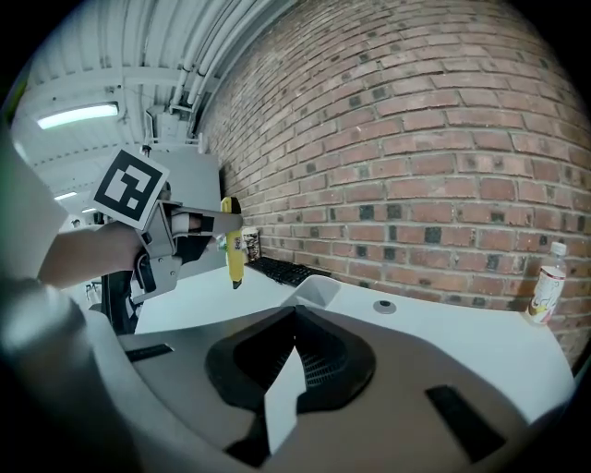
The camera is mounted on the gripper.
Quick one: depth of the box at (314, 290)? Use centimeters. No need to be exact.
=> 32
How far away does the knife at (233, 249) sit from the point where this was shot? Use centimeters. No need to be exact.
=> 22
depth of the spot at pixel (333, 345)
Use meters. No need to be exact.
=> 0.06
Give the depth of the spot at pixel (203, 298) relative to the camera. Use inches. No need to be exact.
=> 16
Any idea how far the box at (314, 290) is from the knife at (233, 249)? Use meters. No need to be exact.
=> 0.21
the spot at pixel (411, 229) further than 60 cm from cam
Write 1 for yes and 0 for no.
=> 0
